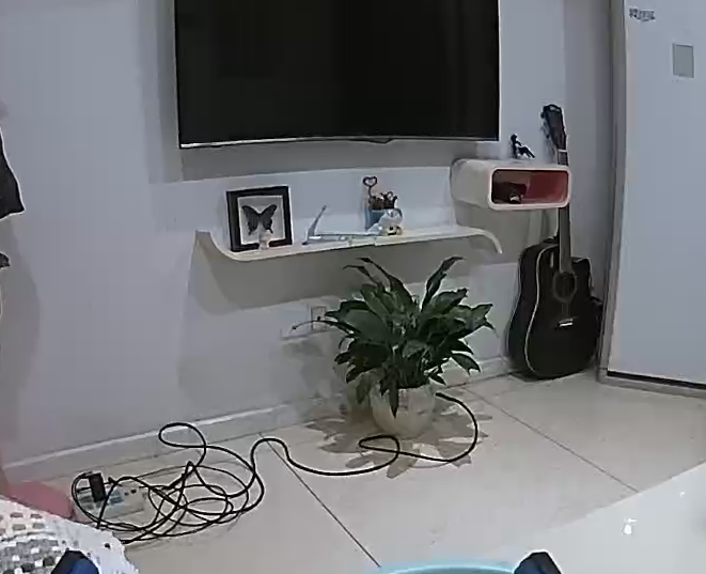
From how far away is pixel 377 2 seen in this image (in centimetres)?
190.2

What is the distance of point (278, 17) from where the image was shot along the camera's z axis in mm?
1772

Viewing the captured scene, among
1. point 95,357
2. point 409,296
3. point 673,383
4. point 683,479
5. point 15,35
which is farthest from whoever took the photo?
point 673,383

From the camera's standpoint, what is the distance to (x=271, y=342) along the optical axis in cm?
203.3

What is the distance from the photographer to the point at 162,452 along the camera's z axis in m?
1.882

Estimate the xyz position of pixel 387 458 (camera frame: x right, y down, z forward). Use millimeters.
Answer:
(103, 499, 1891)

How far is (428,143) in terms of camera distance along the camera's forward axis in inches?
85.28

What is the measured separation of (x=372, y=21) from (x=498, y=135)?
60.3 centimetres

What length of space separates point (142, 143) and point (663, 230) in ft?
5.894

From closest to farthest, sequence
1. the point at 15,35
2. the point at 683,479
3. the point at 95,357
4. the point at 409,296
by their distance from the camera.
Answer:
1. the point at 683,479
2. the point at 15,35
3. the point at 95,357
4. the point at 409,296

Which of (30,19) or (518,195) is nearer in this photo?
(30,19)

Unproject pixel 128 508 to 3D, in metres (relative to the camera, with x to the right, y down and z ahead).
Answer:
(-0.594, 0.572, 1.596)

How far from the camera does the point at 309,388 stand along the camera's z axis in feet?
6.971

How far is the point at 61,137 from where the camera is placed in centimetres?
161.5

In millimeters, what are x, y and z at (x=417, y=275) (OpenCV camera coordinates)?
(215, -42, 2220)

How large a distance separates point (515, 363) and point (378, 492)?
39.15 inches

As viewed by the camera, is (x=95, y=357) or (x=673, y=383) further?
(x=673, y=383)

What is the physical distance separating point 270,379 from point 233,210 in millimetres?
555

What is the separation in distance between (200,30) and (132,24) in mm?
187

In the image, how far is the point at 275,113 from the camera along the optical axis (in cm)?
183.1

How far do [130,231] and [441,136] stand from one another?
3.351ft

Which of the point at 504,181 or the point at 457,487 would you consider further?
the point at 504,181

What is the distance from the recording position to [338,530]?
1533 millimetres
